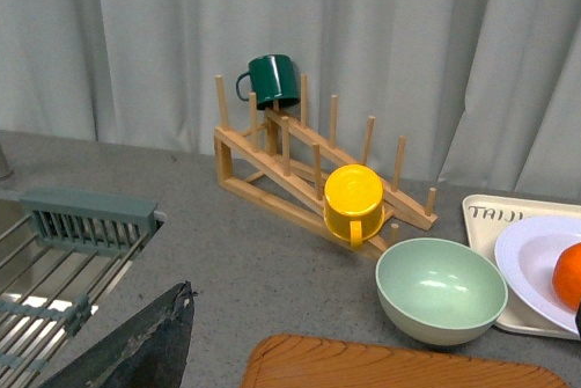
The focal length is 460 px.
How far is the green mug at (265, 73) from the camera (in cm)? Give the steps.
Real size ≈ 7.1 cm
Edge pixels: (264, 56), (269, 104)
Size in pixels = √((269 - 264)² + (104 - 56)²) = 48 px
Distance = focal length × real size / size in pixels = 460 × 7.1 / 48 = 68.0 cm
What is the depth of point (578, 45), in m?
0.621
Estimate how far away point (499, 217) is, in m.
0.691
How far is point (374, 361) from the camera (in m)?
0.443
